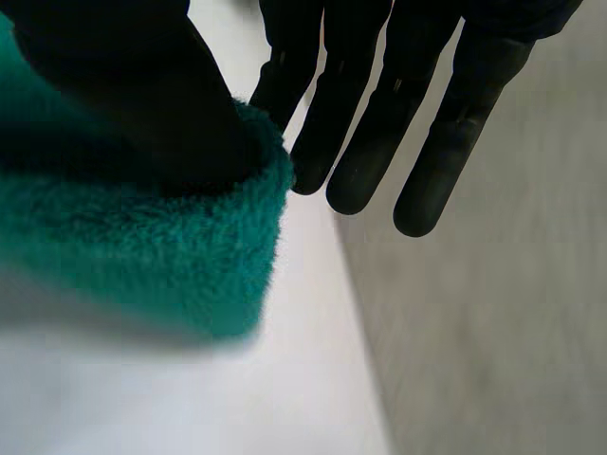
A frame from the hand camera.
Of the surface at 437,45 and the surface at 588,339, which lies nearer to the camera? the surface at 437,45
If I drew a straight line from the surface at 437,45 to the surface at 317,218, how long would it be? 45.5cm
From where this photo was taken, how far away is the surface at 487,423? 53.5cm
